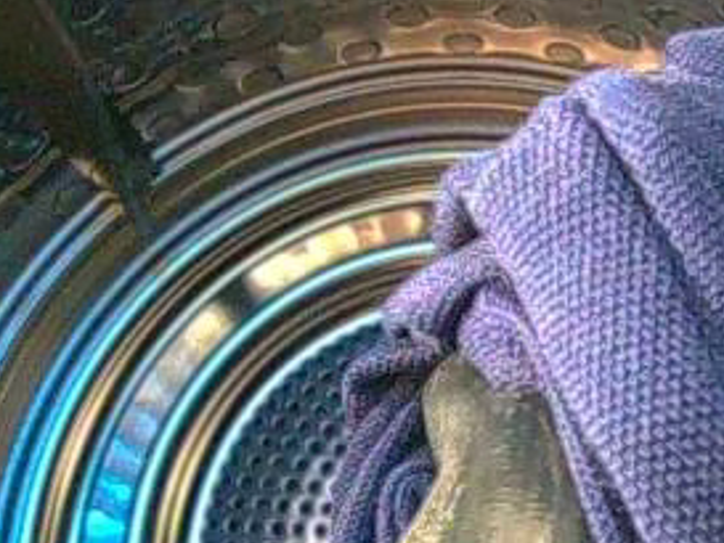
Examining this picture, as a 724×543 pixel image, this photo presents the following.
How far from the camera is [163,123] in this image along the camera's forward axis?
0.620 meters

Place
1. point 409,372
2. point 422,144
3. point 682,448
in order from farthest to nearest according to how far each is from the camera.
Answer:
1. point 422,144
2. point 409,372
3. point 682,448

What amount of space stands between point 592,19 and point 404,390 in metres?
0.478

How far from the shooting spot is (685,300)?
0.205 feet

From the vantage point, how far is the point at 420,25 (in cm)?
58.4

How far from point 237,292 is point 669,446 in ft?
1.958

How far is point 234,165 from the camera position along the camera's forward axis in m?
0.638

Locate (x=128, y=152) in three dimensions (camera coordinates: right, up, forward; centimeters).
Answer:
(-12.2, 6.4, 60.9)

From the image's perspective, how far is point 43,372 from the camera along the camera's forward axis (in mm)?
625

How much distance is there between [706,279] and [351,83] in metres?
0.565

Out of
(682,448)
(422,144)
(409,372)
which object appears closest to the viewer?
(682,448)

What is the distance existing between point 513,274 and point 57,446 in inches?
23.19

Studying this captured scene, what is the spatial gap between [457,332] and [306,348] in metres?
0.569

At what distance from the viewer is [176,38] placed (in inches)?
22.63

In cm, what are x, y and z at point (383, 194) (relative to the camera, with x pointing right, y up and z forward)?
(1.4, 4.5, 63.9)

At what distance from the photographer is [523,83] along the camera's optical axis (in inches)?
23.18

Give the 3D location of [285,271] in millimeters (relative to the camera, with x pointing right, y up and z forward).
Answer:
(-43, 0, 649)

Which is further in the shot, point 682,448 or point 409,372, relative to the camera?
point 409,372

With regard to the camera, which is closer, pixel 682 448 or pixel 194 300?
pixel 682 448

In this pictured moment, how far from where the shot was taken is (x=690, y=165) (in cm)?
6.7

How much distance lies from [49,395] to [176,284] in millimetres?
90

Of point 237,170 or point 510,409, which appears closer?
point 510,409

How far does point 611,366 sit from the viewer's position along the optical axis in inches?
2.41
